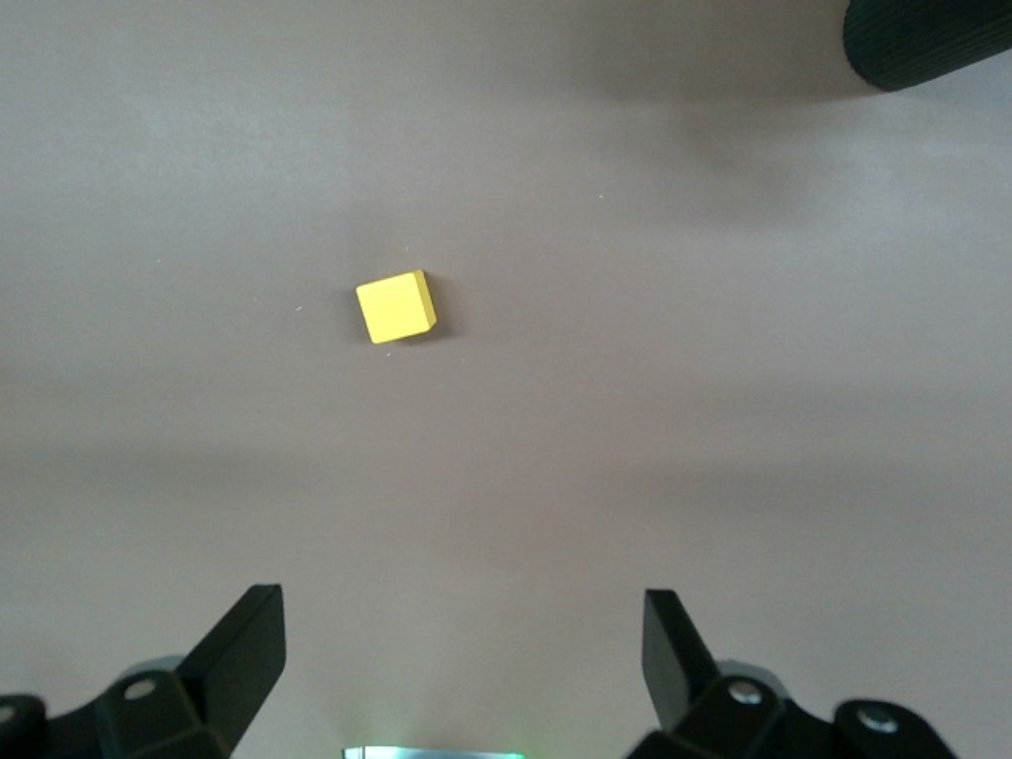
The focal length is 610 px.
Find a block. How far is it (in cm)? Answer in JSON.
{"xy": [396, 304], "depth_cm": 49.6}
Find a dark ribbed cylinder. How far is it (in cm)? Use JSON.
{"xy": [902, 43], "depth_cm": 42.6}
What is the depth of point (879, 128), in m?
0.504
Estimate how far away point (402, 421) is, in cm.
56.9
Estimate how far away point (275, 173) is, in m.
0.522
